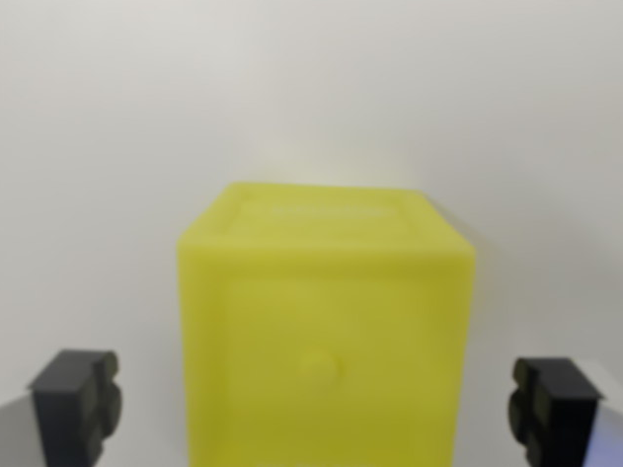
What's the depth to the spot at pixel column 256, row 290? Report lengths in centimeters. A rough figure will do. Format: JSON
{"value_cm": 10}
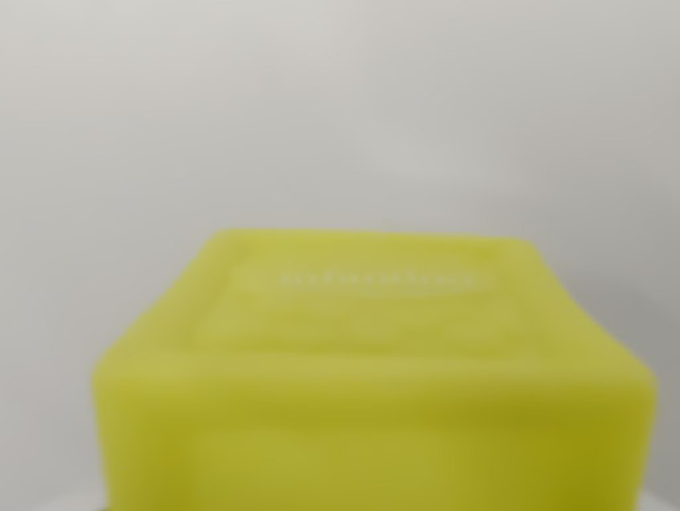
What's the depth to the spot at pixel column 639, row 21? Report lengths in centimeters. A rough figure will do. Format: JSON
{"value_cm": 17}
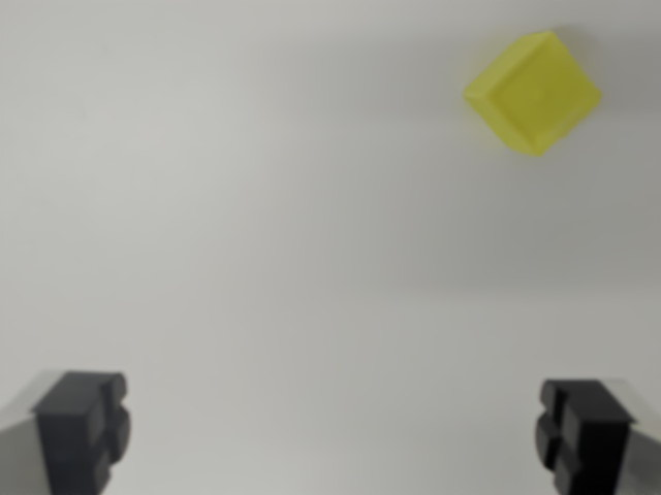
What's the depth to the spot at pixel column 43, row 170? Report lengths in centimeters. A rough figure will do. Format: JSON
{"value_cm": 39}
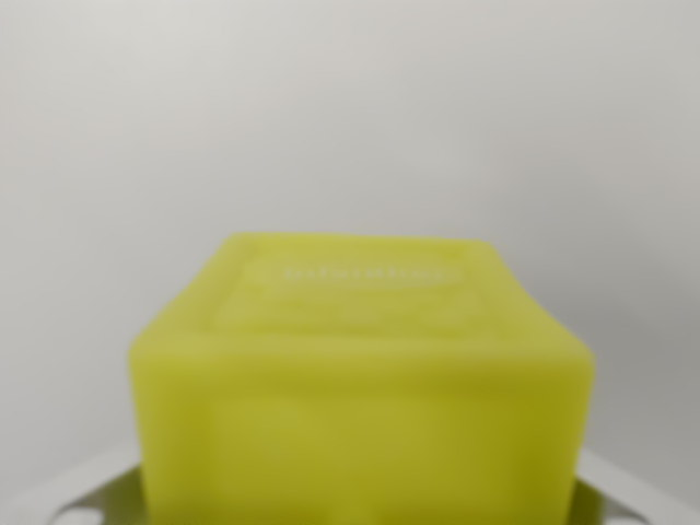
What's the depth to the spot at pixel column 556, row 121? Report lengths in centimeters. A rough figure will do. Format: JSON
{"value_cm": 24}
